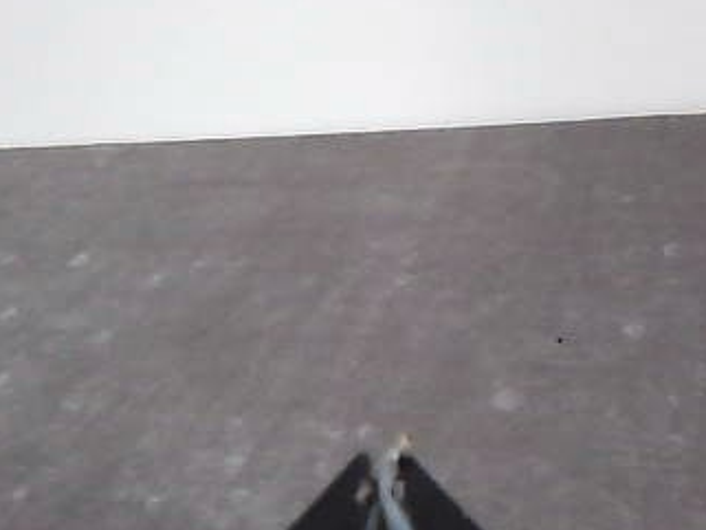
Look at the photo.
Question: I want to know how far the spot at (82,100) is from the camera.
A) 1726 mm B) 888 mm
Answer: B) 888 mm

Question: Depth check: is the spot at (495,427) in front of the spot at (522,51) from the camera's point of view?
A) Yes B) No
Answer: A) Yes

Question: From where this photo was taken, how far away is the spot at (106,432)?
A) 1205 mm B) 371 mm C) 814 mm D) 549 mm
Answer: D) 549 mm

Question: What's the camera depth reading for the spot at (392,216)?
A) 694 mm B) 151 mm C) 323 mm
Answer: A) 694 mm

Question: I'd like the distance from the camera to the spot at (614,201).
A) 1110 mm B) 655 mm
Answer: B) 655 mm

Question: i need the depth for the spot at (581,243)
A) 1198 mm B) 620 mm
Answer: B) 620 mm

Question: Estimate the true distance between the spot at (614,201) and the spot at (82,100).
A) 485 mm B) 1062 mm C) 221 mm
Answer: A) 485 mm

